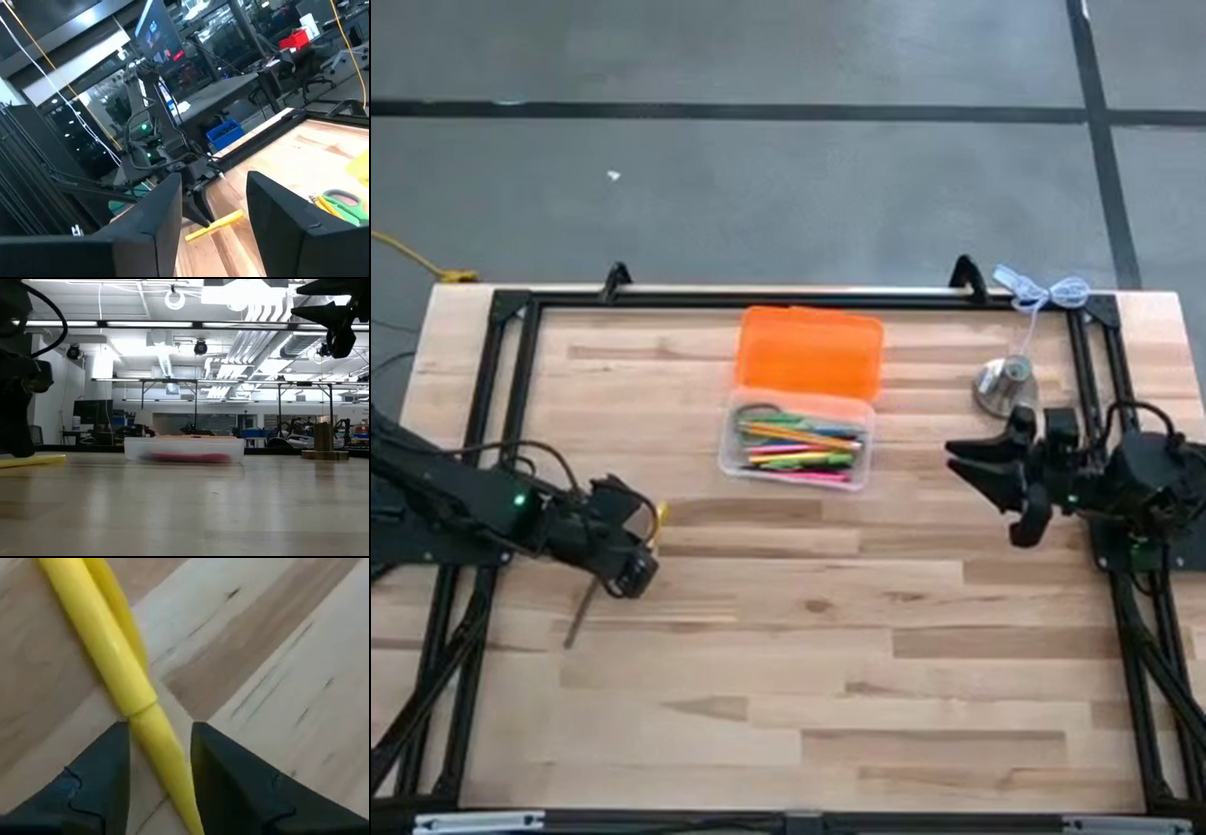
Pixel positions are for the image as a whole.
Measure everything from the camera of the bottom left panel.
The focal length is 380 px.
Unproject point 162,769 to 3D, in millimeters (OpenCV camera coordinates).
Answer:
(-7, 21, 115)

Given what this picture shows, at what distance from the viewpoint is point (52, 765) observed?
10.5 cm

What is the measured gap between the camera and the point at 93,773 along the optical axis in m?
0.07

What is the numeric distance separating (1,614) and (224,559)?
7.6cm

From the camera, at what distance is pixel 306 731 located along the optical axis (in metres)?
0.14

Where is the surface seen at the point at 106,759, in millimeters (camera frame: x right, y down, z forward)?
(-17, 13, 79)

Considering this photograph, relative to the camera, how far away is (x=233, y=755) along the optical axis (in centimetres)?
8.5

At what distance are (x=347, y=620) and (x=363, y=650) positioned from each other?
0.01 meters

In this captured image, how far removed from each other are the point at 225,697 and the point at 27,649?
6.5cm

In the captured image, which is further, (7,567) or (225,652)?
(225,652)

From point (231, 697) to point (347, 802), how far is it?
0.197ft

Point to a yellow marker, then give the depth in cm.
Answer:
(104, 637), 10.6 cm

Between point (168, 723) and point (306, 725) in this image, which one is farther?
point (306, 725)

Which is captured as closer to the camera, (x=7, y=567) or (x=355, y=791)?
(x=7, y=567)

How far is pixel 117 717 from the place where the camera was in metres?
0.11

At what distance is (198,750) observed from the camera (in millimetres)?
96

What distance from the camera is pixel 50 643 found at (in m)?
0.11

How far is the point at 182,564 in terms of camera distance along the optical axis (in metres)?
0.13
